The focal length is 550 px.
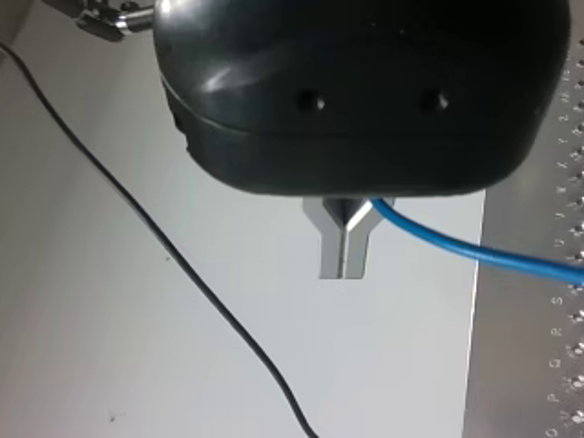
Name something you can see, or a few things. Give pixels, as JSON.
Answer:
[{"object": "black wire", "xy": [190, 272]}, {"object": "cable", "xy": [548, 269]}]

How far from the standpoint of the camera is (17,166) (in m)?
1.792

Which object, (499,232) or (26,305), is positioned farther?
(26,305)

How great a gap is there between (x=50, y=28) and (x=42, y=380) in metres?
1.262

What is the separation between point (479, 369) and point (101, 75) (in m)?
1.642

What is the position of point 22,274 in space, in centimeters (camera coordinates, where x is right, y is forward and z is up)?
(-75.4, 157.0, -15.7)

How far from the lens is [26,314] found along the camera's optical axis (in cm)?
149.8

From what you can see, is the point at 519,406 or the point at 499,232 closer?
the point at 519,406

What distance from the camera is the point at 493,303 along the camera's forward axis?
1.172 feet

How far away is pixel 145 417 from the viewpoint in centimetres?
118.5

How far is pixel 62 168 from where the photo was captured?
1691mm

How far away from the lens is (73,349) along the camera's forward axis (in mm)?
1373

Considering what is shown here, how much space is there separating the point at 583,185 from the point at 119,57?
1616 millimetres

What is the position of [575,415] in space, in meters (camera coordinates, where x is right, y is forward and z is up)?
(0.160, 0.308, -0.111)

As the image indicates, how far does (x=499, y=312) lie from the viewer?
35.3cm

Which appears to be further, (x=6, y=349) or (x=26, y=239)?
(x=26, y=239)

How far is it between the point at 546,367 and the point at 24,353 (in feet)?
4.656

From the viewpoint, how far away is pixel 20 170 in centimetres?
177.3
